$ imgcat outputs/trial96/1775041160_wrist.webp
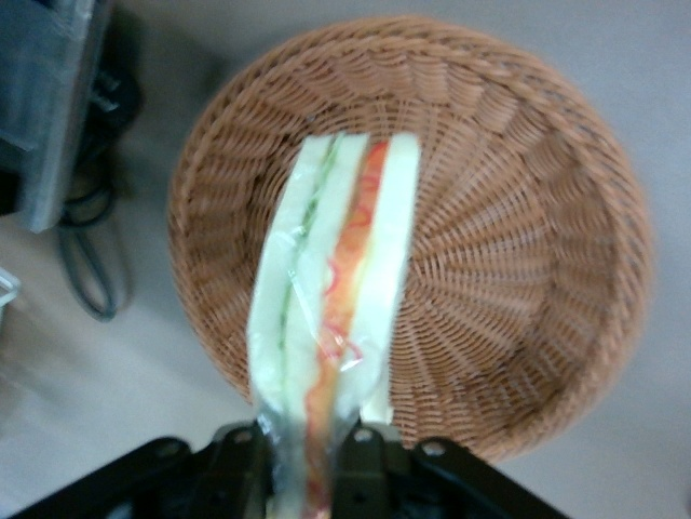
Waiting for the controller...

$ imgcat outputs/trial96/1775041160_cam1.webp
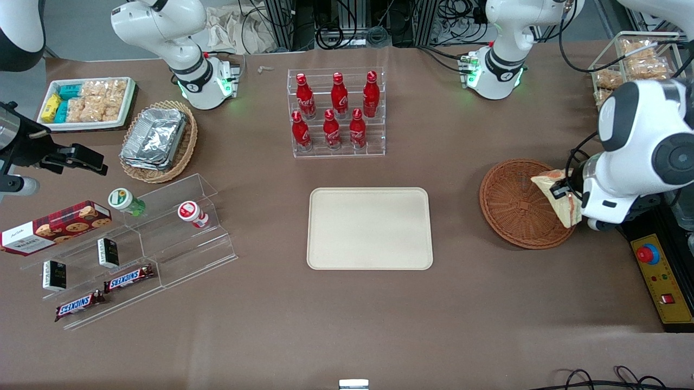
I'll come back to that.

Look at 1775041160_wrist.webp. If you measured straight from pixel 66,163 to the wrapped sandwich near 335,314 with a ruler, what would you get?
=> 231 millimeters
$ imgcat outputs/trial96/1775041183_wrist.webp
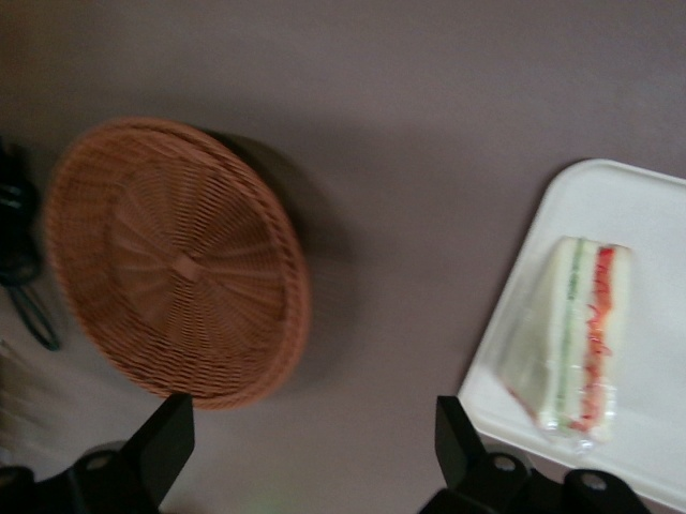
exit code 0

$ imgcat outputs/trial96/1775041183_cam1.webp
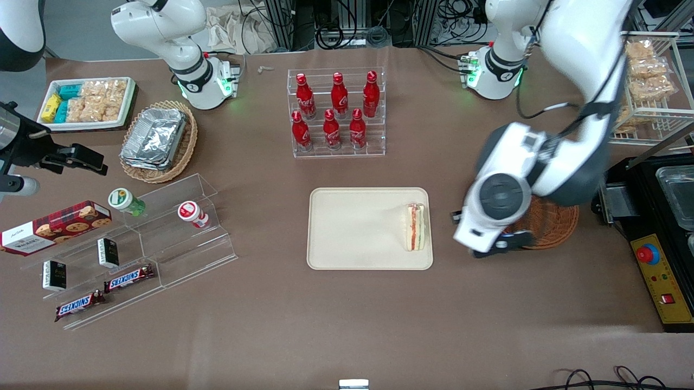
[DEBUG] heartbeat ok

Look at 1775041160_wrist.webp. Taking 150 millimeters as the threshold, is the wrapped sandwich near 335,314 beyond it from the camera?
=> No
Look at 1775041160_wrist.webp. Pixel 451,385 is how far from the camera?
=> 316 millimeters
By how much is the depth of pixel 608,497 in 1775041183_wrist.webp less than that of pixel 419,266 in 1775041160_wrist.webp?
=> 204 millimeters
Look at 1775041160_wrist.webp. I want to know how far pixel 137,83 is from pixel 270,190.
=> 129 millimeters
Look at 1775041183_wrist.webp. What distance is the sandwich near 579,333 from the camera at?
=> 304 millimeters
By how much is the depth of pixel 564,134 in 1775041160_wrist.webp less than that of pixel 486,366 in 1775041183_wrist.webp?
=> 183 millimeters
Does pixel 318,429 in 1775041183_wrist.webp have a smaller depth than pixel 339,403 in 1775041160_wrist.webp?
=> No
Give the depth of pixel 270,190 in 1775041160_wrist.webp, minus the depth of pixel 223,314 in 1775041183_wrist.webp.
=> -143 millimeters
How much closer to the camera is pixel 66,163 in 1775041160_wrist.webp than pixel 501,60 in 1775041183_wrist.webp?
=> 44 millimeters
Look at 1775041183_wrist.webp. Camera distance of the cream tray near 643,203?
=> 304 millimeters
